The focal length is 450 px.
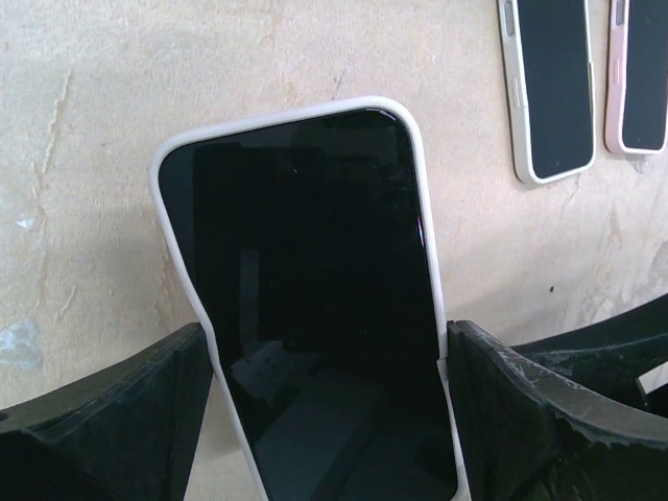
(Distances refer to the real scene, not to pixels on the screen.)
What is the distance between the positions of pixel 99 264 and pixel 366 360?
10.3cm

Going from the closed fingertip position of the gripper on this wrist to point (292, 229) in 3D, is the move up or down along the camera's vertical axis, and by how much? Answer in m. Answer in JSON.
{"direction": "up", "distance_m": 0.032}

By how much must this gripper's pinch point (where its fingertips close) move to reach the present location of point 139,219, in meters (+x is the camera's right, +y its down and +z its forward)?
(-0.073, -0.038, 0.024)

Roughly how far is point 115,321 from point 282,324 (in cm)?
7.5

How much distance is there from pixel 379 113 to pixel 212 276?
0.216 ft

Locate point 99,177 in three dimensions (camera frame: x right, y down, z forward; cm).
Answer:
(-8.4, -2.6, 16.4)

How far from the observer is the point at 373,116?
120 mm

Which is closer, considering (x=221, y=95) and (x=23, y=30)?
(x=23, y=30)

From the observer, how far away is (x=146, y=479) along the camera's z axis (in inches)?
3.78

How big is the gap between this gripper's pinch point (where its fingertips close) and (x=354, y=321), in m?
0.014

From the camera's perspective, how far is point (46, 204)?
0.514 feet

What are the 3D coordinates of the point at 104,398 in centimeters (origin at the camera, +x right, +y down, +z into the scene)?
(-4.2, 2.7, 8.4)

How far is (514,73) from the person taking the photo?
256 millimetres

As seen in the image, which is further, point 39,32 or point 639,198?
point 639,198

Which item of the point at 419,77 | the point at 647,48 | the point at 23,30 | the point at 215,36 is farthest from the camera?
the point at 647,48

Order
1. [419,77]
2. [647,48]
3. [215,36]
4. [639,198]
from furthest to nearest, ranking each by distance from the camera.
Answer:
[639,198] > [647,48] > [419,77] > [215,36]

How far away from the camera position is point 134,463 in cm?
9.0

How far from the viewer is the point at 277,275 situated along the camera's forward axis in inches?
5.18

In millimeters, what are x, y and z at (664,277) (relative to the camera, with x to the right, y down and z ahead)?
(306, 24, 396)

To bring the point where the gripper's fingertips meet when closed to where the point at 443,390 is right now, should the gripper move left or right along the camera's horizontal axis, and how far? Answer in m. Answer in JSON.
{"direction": "right", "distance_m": 0.036}

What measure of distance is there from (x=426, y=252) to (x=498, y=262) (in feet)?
0.539

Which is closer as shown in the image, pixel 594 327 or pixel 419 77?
pixel 594 327

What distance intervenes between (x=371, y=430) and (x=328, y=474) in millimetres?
25

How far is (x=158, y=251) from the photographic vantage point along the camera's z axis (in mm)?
176

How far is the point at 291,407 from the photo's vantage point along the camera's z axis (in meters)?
0.147

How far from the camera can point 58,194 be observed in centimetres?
15.8

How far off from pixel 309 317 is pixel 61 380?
0.098 metres
